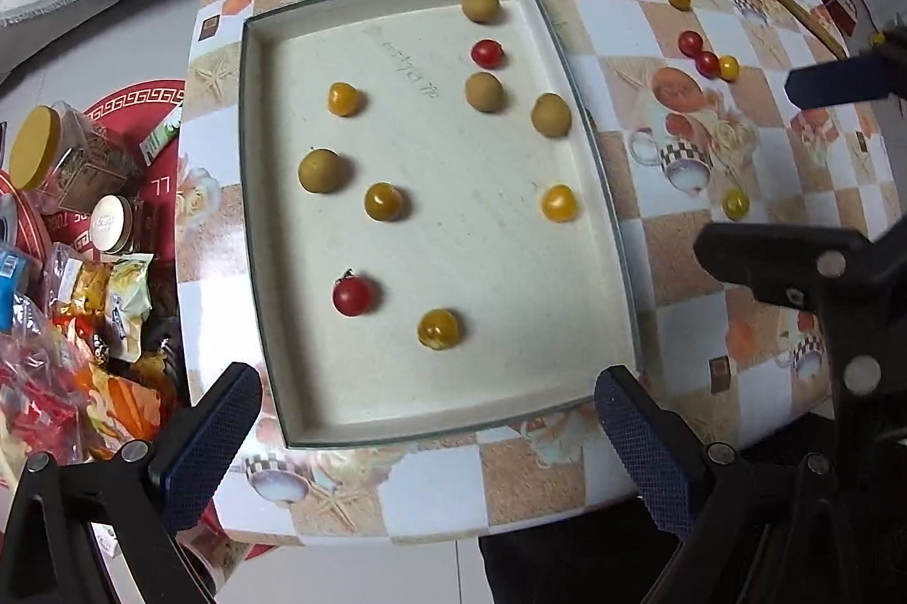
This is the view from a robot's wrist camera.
If the photo is revealed on screen with a downward wipe, which of the longans or the tomatoes shows up first? -> The longans
Is the pixel column number of the tray near (610, 223) higher than that of the image's centre column? -> Yes
